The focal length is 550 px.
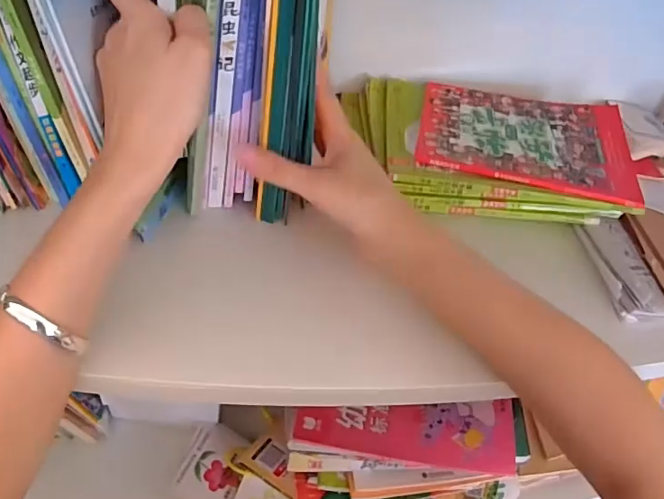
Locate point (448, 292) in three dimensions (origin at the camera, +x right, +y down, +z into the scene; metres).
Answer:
(0.074, 0.027, 0.343)

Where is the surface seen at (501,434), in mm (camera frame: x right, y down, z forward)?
(166, 173, 485)

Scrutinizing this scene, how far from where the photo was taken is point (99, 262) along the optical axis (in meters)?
0.263

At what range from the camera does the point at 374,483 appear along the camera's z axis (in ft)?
1.563

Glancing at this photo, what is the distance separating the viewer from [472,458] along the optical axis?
46.2cm

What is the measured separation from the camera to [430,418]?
483 mm

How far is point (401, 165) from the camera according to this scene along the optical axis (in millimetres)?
435

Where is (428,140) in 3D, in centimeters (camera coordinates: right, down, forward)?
(8.5, -9.1, 46.4)

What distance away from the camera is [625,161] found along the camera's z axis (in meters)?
0.453

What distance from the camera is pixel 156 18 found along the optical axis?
276 millimetres

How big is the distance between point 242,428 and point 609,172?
461 mm

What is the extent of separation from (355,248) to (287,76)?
0.121 metres

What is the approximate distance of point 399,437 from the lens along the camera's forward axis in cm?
46.3

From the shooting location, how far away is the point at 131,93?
265mm
